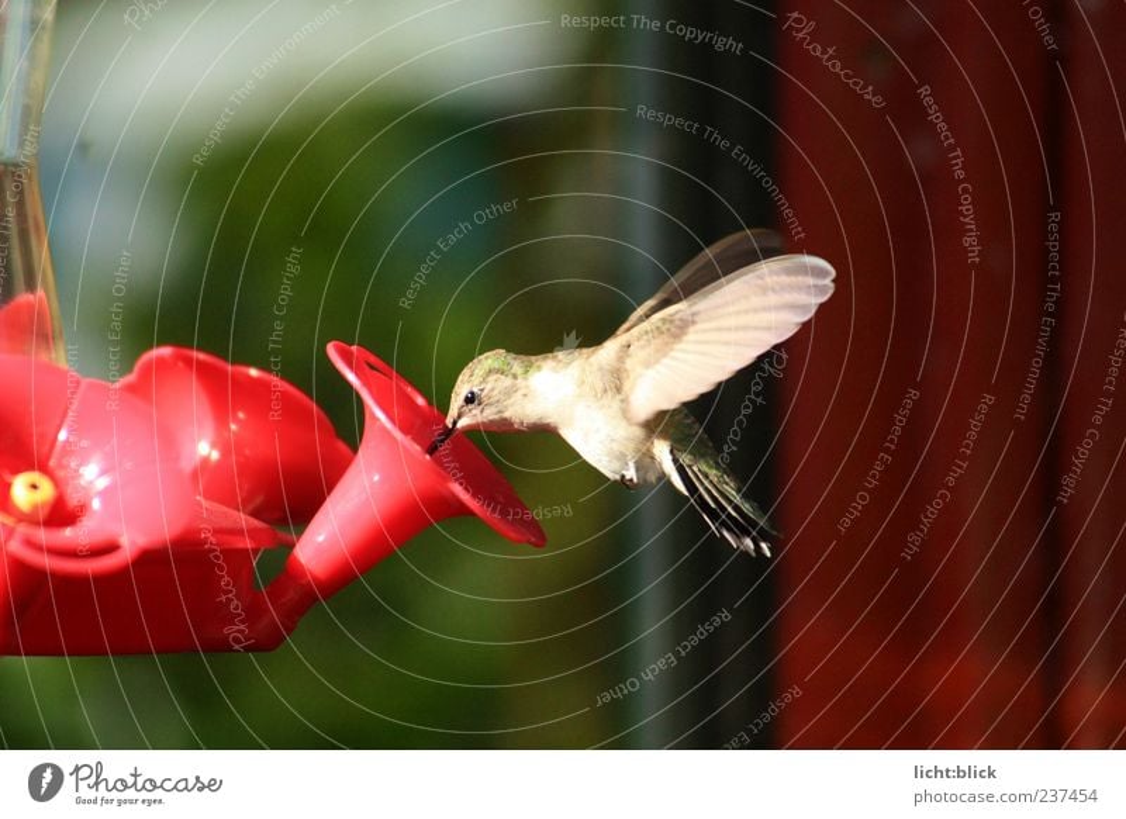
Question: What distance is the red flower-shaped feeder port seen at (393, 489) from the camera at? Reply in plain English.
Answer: The red flower-shaped feeder port seen at (393, 489) appears at a camera distance of 376 millimetres.

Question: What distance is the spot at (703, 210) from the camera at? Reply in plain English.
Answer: The spot at (703, 210) appears at a camera distance of 552 millimetres.

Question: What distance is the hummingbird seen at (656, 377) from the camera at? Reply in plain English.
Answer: The hummingbird seen at (656, 377) appears at a camera distance of 389 millimetres.

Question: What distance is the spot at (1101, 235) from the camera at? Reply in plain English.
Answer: The spot at (1101, 235) appears at a camera distance of 526 millimetres.

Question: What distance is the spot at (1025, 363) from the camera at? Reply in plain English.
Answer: The spot at (1025, 363) appears at a camera distance of 537 millimetres.

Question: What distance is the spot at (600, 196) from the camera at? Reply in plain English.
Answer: The spot at (600, 196) appears at a camera distance of 541 millimetres.

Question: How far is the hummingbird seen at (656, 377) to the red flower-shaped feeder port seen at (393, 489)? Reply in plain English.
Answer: The distance from the hummingbird seen at (656, 377) to the red flower-shaped feeder port seen at (393, 489) is 53 millimetres.

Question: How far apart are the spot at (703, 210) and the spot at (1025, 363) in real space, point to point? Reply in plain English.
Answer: The spot at (703, 210) and the spot at (1025, 363) are 92 millimetres apart.

